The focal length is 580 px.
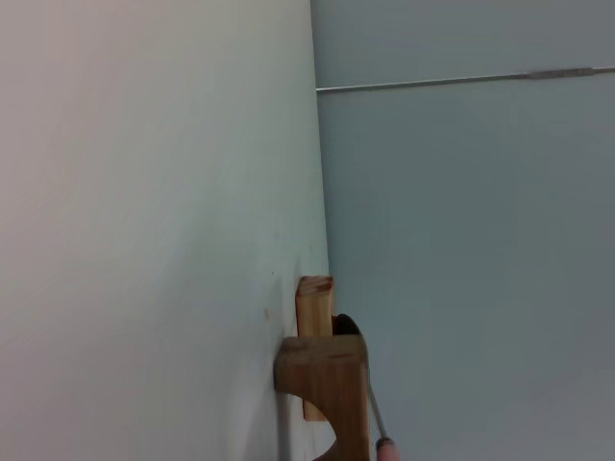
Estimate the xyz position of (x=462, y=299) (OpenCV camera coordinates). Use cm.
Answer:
(14.3, 5.9, 52.2)

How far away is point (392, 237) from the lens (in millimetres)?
521

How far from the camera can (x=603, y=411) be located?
0.53 meters

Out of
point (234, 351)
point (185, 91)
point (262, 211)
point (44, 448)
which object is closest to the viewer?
point (44, 448)

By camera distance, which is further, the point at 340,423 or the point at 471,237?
the point at 471,237

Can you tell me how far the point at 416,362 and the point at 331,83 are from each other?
0.864 feet

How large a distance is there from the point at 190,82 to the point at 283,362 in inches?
4.53

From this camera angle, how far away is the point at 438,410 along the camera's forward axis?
550 millimetres

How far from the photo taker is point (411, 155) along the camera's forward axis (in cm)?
51.1

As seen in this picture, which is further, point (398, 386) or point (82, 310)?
point (398, 386)

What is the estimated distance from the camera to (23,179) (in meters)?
0.06

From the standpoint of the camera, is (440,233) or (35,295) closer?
(35,295)

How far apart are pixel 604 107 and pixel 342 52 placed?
223 millimetres

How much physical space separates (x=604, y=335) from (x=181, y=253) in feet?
1.64

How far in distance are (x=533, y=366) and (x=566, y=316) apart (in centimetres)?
5.4

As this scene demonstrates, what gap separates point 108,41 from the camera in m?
0.08

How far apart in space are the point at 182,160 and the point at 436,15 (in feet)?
1.42

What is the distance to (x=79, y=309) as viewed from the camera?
71 millimetres

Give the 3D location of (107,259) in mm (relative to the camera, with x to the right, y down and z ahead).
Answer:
(-26, 4, 79)

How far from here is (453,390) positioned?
1.779ft

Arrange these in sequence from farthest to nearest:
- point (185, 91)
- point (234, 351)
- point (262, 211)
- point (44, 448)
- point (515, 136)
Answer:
point (515, 136) > point (262, 211) > point (234, 351) > point (185, 91) > point (44, 448)

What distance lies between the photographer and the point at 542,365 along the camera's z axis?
0.53m

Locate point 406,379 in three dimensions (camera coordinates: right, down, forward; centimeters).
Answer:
(9.8, 13.6, 54.4)
